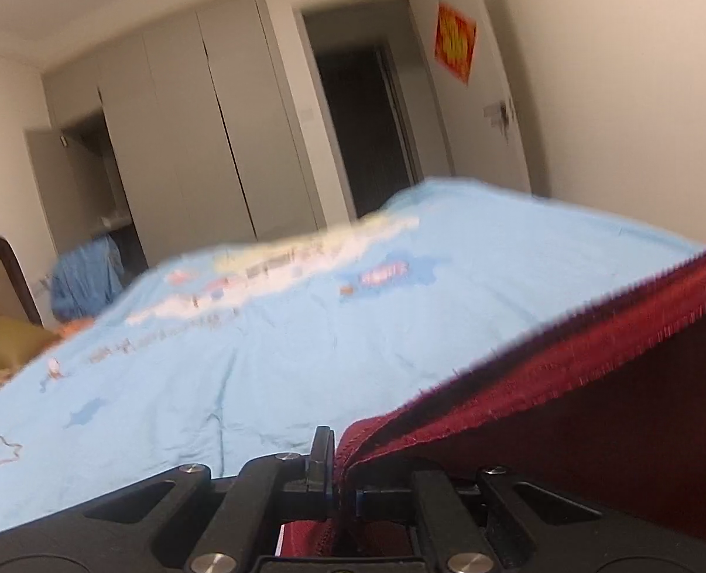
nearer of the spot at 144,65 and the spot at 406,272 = The spot at 406,272.
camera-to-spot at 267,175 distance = 2.89 m.
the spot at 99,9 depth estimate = 2.37 m.
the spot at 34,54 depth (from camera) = 2.35 m.
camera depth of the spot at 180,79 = 2.65 m.
